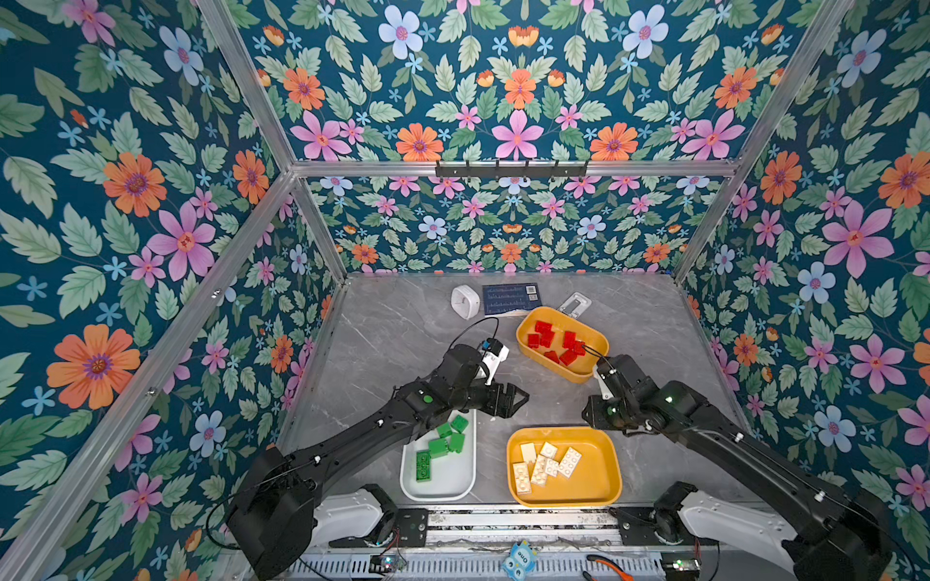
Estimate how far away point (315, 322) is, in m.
1.11
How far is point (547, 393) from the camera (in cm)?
96.0
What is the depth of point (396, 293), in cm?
117.7
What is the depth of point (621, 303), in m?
1.15
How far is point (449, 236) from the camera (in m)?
1.14
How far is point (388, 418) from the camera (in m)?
0.53
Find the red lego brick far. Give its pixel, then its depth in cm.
(544, 329), 105.2 cm
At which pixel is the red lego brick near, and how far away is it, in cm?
(566, 357), 100.9 cm
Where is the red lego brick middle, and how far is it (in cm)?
(569, 337), 103.5 cm
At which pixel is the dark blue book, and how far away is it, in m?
(499, 300), 1.139 m
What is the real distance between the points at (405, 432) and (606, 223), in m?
0.88
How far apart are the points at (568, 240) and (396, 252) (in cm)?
56.9
